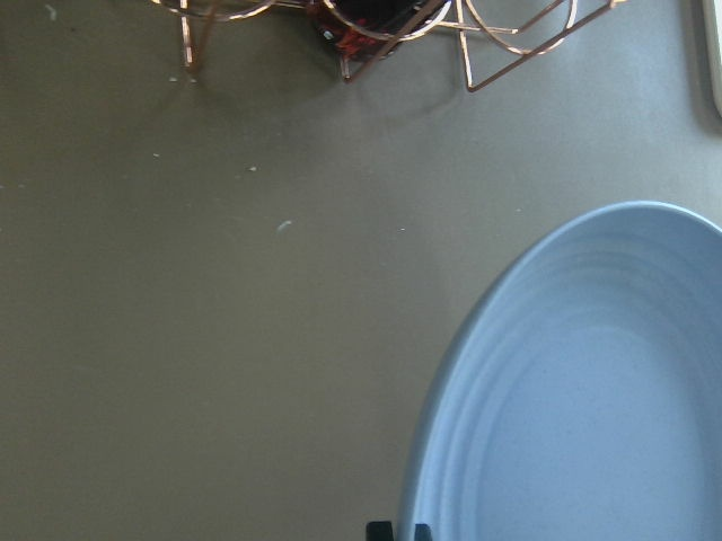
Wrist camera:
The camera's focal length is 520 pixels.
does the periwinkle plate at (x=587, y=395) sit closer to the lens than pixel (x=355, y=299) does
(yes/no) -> Yes
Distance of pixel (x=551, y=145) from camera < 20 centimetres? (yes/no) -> No
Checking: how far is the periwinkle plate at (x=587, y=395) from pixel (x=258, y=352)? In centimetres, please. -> 16.0 centimetres
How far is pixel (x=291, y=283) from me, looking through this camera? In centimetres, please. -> 28.9 centimetres
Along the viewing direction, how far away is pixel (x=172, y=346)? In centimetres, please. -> 25.8 centimetres
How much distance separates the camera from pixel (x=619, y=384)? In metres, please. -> 0.224 metres
